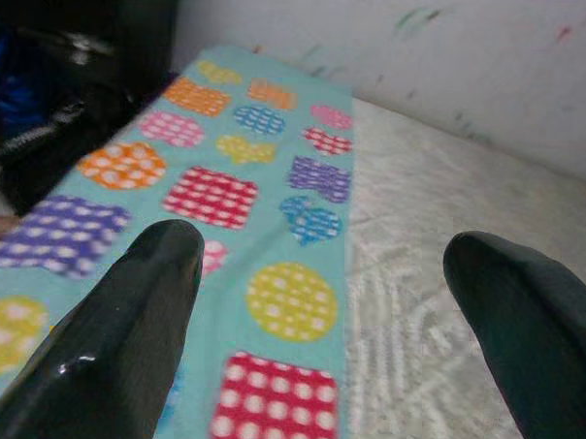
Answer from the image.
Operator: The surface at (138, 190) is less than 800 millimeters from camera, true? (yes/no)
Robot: Yes
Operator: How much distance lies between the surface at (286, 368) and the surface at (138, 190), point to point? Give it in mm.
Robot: Roughly 356 millimeters
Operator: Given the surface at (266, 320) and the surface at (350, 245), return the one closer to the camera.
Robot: The surface at (266, 320)
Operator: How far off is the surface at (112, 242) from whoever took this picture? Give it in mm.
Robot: Roughly 529 millimeters
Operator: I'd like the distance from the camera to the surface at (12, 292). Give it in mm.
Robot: Roughly 429 millimeters
